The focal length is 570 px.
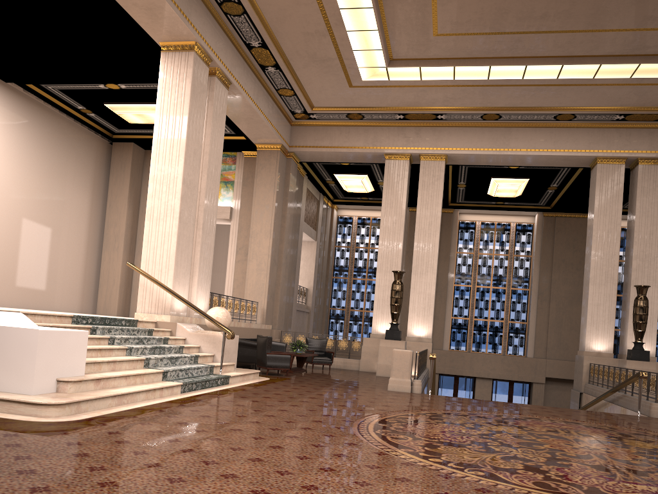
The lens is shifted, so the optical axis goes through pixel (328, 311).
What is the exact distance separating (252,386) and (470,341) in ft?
49.2

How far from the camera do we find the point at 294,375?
12.5 metres

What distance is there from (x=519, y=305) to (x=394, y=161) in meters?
9.34

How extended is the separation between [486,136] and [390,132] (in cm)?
269

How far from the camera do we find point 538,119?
15.3m

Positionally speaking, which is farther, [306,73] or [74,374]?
[306,73]

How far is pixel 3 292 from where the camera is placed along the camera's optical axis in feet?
46.0

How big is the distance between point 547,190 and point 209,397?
1586cm

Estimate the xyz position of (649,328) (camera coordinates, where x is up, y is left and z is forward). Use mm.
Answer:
(-429, -8451, 14907)

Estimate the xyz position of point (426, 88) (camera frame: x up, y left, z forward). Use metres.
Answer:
(5.60, -2.44, 14.19)

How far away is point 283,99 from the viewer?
15405 millimetres

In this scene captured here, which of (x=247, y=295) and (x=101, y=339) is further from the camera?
(x=247, y=295)

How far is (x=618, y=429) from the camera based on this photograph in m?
7.99

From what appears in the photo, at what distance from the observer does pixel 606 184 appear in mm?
15304

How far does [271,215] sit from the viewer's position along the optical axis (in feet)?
54.0

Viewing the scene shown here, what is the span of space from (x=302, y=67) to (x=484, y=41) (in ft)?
14.0

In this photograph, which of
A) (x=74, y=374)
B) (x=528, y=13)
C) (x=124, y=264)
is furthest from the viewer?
(x=124, y=264)

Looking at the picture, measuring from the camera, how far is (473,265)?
2306 centimetres

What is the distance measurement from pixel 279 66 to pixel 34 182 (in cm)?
707

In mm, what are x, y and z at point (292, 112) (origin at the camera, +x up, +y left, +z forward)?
(5735, 1046, 16318)

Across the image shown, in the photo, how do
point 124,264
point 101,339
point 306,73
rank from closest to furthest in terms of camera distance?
point 101,339
point 306,73
point 124,264

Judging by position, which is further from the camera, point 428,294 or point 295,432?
point 428,294

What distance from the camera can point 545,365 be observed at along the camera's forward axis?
21.4 metres
